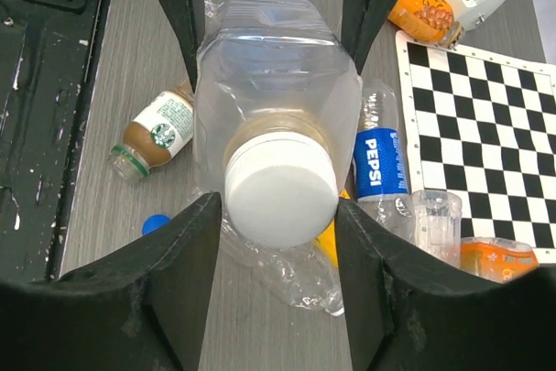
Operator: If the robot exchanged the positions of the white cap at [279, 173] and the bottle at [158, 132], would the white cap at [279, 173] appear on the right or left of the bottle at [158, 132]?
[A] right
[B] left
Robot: [B]
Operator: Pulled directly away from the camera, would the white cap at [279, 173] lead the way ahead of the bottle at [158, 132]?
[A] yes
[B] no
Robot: [B]
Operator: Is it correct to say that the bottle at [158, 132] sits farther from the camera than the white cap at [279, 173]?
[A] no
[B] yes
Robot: [B]
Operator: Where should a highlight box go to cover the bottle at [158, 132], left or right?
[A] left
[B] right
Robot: [A]
